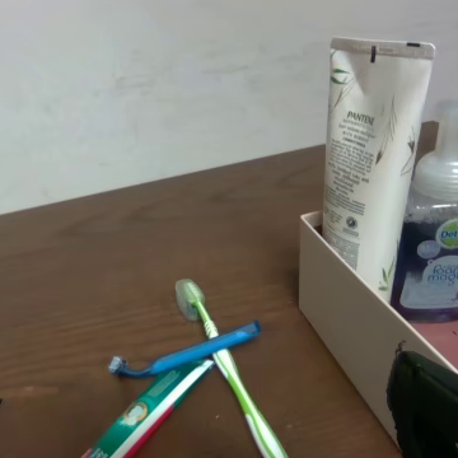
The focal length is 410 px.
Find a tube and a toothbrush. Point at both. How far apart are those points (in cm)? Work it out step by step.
Tube: pixel (379, 69), depth ≈ 22.4 cm
Toothbrush: pixel (201, 350), depth ≈ 31.3 cm
Difference across the image ≈ 20.2 cm
Depth difference = 31.3 - 22.4 = 8.9 cm
Distance = sqrt(difference across the image^2 + depth difference^2) = sqrt(20.2^2 + 8.9^2) = 22.1 cm
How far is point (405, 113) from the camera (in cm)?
21.5
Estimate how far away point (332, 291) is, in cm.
28.5
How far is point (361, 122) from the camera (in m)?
0.240
